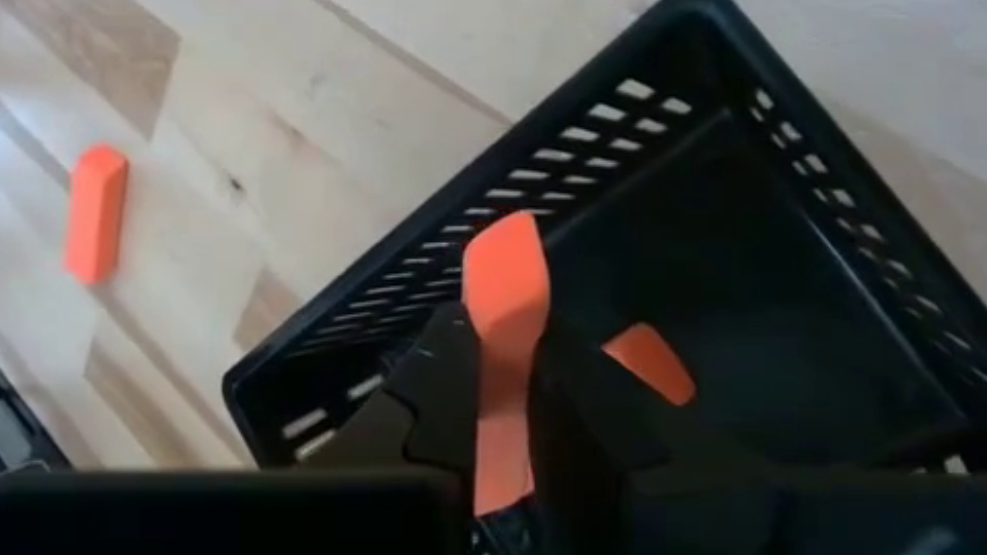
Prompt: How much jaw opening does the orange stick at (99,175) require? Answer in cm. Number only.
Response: 2.3

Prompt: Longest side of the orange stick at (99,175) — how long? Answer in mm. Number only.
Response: 60

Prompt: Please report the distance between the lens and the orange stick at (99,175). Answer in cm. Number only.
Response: 27.5

